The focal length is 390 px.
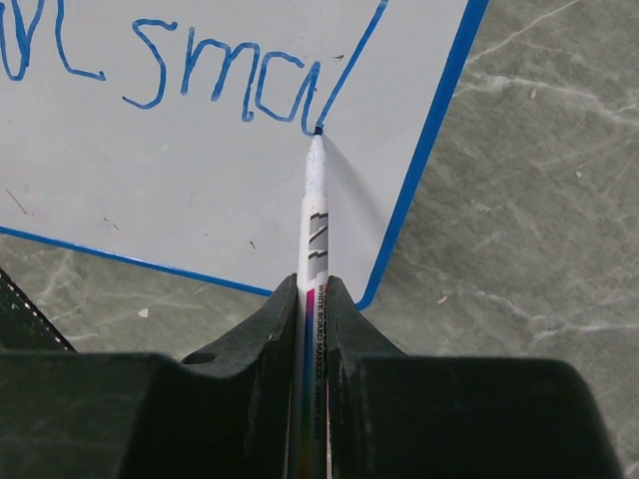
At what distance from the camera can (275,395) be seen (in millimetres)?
82

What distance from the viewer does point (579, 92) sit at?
0.32 metres

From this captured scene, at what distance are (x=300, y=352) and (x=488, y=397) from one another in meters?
0.09

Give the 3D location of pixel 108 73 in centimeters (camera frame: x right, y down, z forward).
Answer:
(-8.9, -6.7, 15.8)

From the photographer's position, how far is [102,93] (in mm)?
163

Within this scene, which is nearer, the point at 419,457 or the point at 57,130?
the point at 419,457

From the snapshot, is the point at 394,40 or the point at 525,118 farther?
the point at 525,118

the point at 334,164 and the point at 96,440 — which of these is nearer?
the point at 96,440

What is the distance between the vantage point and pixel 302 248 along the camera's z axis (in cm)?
13.2

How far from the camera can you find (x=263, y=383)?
69mm

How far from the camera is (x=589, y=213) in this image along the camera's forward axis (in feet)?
1.07

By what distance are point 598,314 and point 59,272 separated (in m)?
0.47

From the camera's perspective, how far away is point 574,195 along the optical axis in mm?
325

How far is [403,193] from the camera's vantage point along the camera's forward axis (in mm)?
175

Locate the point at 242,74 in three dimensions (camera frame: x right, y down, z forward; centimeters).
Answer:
(-3.3, -6.3, 15.0)

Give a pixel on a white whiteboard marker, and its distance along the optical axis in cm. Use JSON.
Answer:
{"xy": [316, 230], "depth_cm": 13.3}

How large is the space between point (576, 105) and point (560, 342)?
7.89 inches

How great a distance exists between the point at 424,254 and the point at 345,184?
181 millimetres
